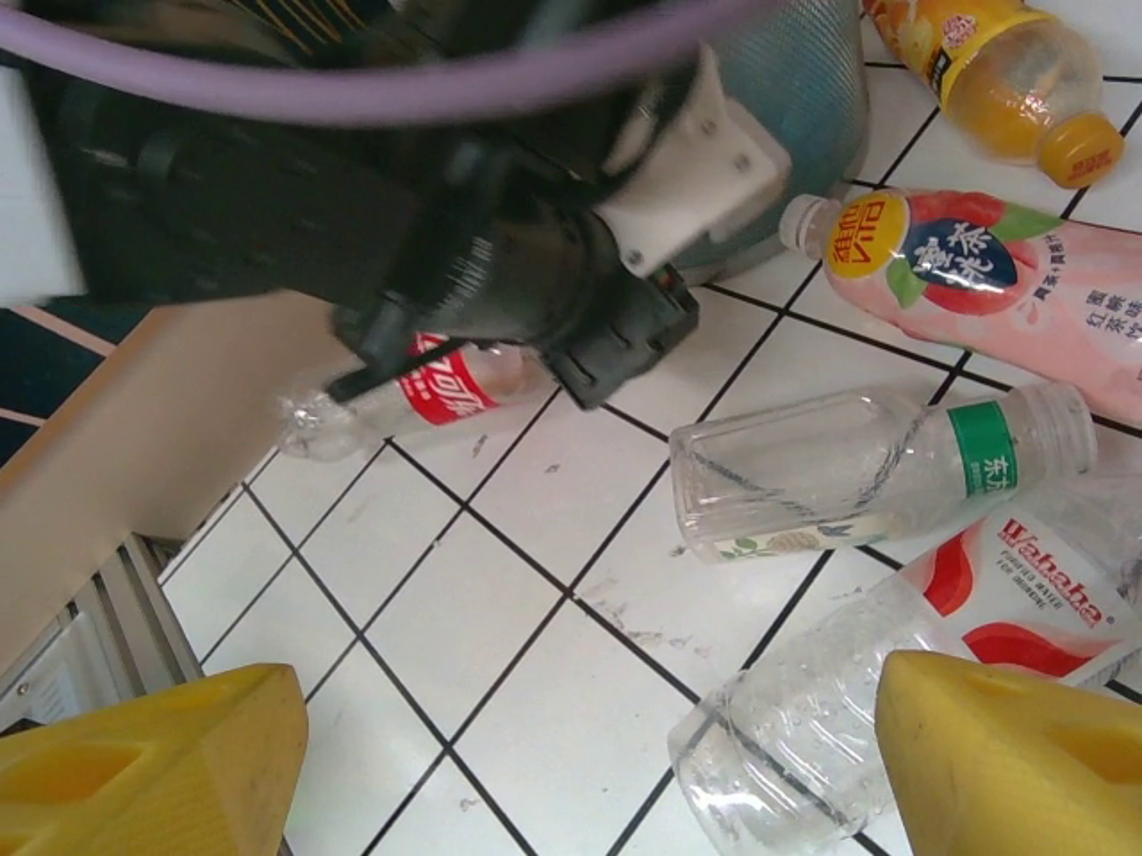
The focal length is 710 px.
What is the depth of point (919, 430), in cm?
28.1
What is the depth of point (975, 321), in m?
0.302
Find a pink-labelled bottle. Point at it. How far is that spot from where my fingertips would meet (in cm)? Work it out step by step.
Where the fingertips would meet: at (586, 695), depth ≈ 9.3 cm
Pink-labelled bottle: at (1032, 289), depth ≈ 28.4 cm
Forward = object depth - fingertip depth = 28.4 - 9.3 = 19.1 cm
Right of the fingertips ≈ 18.6 cm
Down from the fingertips ≈ -9.4 cm
Distance = √(forward² + right² + down²) = √(19.1² + 18.6² + (-9.4)²) = 28.3 cm
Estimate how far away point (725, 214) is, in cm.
27.7
